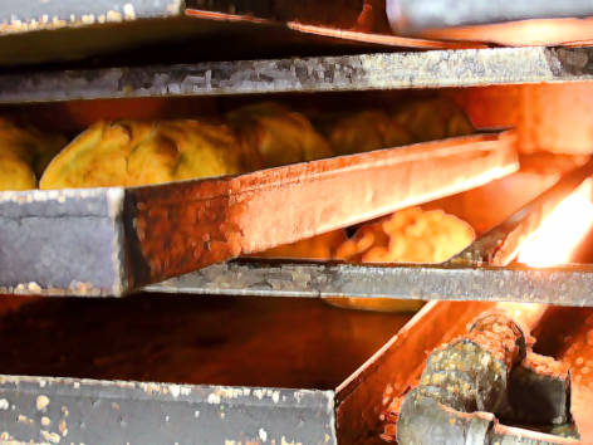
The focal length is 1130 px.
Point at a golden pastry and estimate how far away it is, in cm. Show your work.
Position in the image: (143, 155)
Endpoints: (45, 170), (239, 145)
Size in the image = √((239 − 45)² + (170 − 145)²) = 196 px
True size ≈ 12.1 cm
Distance = focal length × true size / size in the image = 1130 × 12.1 / 196 = 69.8 cm
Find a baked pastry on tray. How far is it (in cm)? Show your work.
Position in the image: (403, 249)
Endpoints: (326, 299), (457, 218)
Size in the image = √((457 − 326)² + (299 − 218)²) = 154 px
True size ≈ 13.2 cm
Distance = focal length × true size / size in the image = 1130 × 13.2 / 154 = 96.9 cm
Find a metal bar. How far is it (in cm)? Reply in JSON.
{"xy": [524, 220], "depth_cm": 78.9}
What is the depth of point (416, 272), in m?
0.628
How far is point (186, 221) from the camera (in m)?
0.574
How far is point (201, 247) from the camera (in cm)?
58.4
